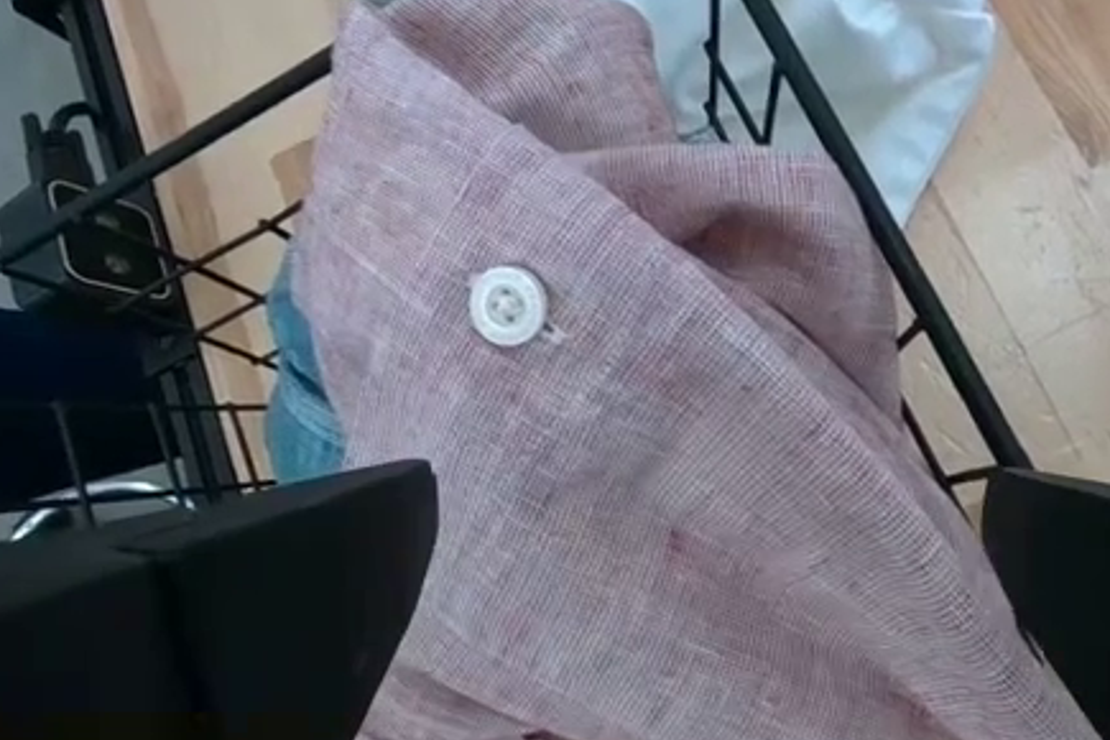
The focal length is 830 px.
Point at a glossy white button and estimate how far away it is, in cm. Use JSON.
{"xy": [509, 289], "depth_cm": 13.5}
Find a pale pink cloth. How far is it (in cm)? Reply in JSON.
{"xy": [713, 639], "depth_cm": 14.8}
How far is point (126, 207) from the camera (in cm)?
32.5
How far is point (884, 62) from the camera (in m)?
0.265
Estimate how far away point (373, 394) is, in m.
0.151
